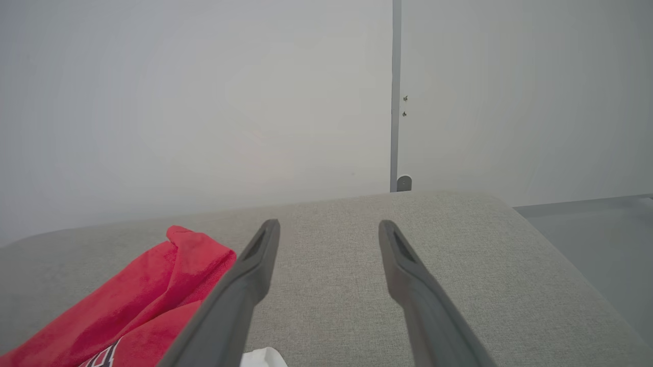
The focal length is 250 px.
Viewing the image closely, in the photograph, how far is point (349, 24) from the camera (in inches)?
19.49

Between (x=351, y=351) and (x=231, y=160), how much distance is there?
1.660 feet

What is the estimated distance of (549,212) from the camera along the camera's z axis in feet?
2.971

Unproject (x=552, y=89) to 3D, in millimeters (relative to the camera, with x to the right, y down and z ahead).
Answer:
(572, -236, 619)

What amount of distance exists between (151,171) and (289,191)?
34.5cm

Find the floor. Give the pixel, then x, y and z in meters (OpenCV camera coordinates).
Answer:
[602,239], at (0.960, 0.198, 0.834)

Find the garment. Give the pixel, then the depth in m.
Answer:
[168, 285], 0.272 m

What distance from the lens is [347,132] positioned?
60.8 cm

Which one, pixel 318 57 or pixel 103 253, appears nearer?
pixel 103 253

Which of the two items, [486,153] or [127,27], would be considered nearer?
[127,27]

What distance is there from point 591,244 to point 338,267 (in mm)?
1023

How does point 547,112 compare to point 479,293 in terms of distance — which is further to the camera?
point 547,112

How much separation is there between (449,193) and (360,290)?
28.3cm

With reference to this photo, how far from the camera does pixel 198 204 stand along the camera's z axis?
67.7 cm

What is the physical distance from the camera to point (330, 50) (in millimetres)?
517

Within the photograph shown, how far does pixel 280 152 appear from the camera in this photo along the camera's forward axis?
0.622m

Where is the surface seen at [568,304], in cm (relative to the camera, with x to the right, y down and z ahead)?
(27.2, 13.7, 27.1)

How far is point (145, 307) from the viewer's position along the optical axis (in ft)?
0.877

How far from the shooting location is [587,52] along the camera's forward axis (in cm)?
57.2
